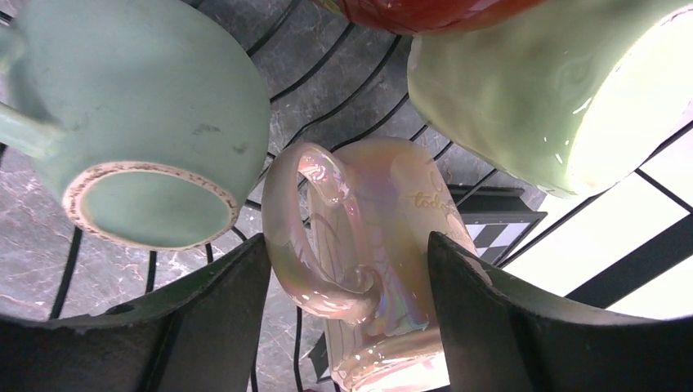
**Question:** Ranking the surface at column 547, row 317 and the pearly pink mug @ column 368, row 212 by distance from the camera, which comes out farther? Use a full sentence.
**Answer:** When the surface at column 547, row 317 and the pearly pink mug @ column 368, row 212 are compared by camera distance, the farther is the pearly pink mug @ column 368, row 212.

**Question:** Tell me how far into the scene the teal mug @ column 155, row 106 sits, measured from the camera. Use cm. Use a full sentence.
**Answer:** The teal mug @ column 155, row 106 sits 10.1 cm from the camera.

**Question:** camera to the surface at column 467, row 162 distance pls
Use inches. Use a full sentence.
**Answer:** The z-distance from the camera to the surface at column 467, row 162 is 12.3 in.

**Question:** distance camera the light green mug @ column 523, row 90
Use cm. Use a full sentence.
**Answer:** In camera coordinates, the light green mug @ column 523, row 90 has a depth of 12.3 cm.

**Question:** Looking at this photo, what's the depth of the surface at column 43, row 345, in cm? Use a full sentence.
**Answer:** The camera is separated from the surface at column 43, row 345 by 4.3 cm.

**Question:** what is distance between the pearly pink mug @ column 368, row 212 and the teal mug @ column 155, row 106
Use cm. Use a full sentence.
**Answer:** The distance of the pearly pink mug @ column 368, row 212 from the teal mug @ column 155, row 106 is about 9.2 cm.

